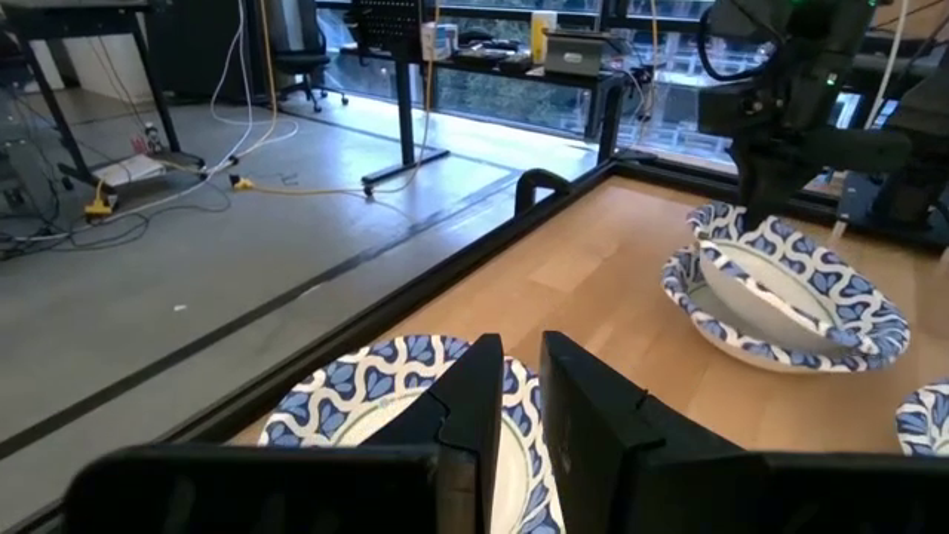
Tell me the sideways offset of the bowl at column 924, row 408 relative to the end effector. Answer in meters. -> Right 0.262 meters
Along the gripper's pointing direction, would the bowl at column 924, row 408 lie beyond a 0.2 meters advance? Reply YES or NO. -> NO
In the wrist image, what vertical offset does the bowl at column 924, row 408 have from the end effector's pointing axis? Answer in meters. -> Down 0.123 meters
